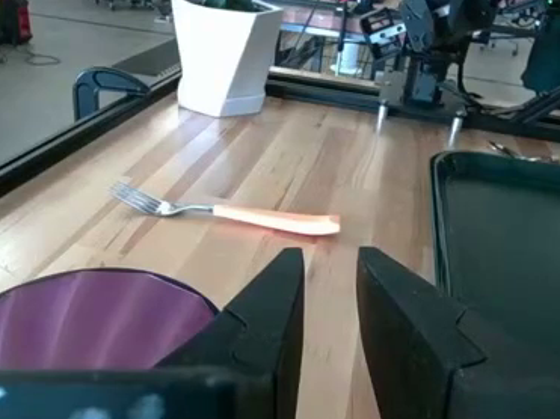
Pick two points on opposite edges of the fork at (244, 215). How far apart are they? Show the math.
Real size ~ 20.7 cm
Endpoints: (114, 195), (338, 230)
Size in pixels = sqrt((338 - 114)**2 + (230 - 195)**2) = 227 px
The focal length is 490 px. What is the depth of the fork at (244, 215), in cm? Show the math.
Distance from the camera = focal length * real size / size in pixels = 490 * 20.7 / 227 = 44.7 cm
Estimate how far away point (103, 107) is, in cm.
59.3
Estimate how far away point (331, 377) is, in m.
0.29
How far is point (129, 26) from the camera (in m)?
5.16
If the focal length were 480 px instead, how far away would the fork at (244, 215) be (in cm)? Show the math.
Distance from the camera = focal length * real size / size in pixels = 480 * 20.7 / 227 = 43.8 cm
